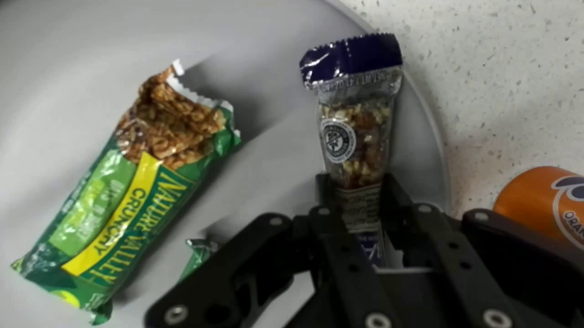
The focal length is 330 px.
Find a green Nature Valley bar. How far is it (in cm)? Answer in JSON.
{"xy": [132, 201], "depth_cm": 14.2}
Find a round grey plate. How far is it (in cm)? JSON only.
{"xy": [264, 164], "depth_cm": 17.2}
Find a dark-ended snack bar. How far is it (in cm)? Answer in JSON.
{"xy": [356, 141], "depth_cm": 14.2}
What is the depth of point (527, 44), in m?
0.174
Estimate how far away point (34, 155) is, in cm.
15.7
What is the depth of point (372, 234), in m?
0.161
